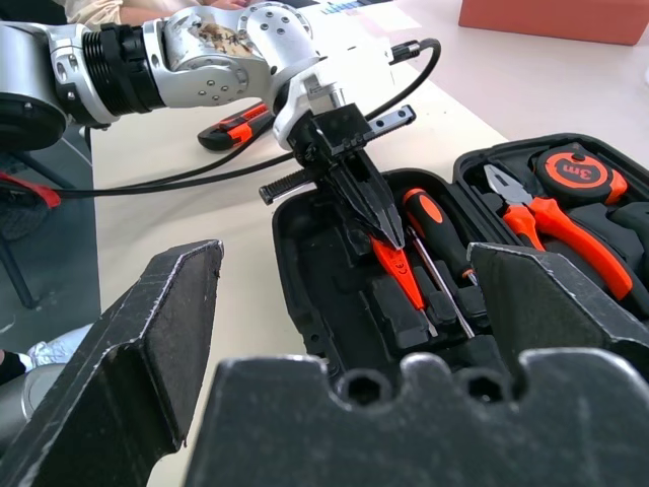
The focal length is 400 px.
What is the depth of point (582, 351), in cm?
5.2
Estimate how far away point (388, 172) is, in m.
0.318
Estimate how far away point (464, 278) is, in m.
0.259
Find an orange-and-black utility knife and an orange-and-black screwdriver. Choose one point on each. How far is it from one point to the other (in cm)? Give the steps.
Orange-and-black utility knife: at (233, 131), depth ≈ 39.5 cm
Orange-and-black screwdriver: at (431, 223), depth ≈ 28.4 cm
Offset in the image plane ≈ 19.1 cm
Depth offset = 39.5 - 28.4 = 11.1 cm
Total distance = sqrt(offset in the image plane^2 + depth offset^2) = sqrt(19.1^2 + 11.1^2) = 22.1 cm
